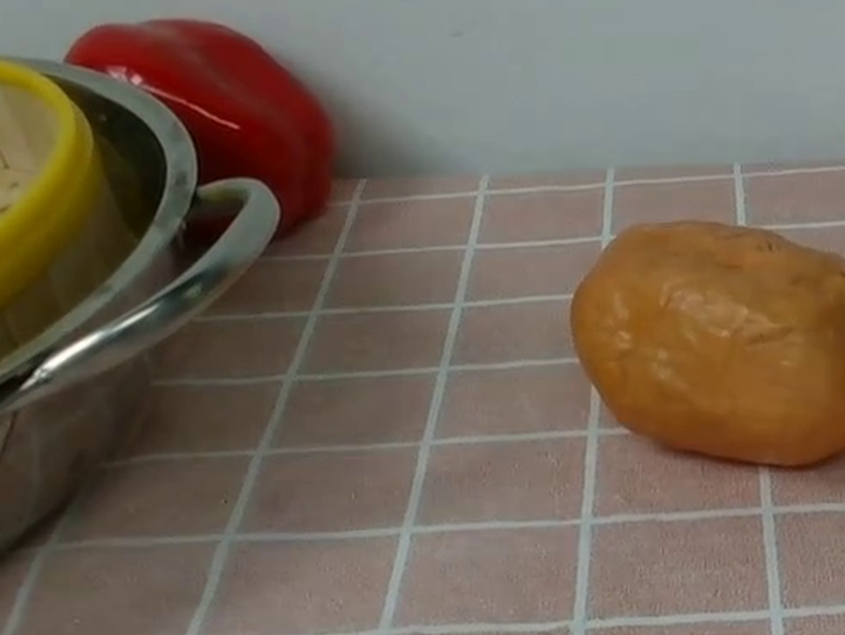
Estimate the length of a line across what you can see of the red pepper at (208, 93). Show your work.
True span ≈ 8.7 cm
Edge pixels: (129, 24), (328, 197)
Span in pixels = √((328 − 129)² + (197 − 24)²) = 264 px
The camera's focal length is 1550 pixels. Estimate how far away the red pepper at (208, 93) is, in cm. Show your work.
Distance = focal length × true span / span in pixels = 1550 × 8.7 / 264 = 51.1 cm
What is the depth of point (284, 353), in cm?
49.1
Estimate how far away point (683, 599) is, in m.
0.374
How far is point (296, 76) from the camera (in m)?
0.572
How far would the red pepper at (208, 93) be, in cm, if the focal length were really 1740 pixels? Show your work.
Distance = focal length × true span / span in pixels = 1740 × 8.7 / 264 = 57.3 cm
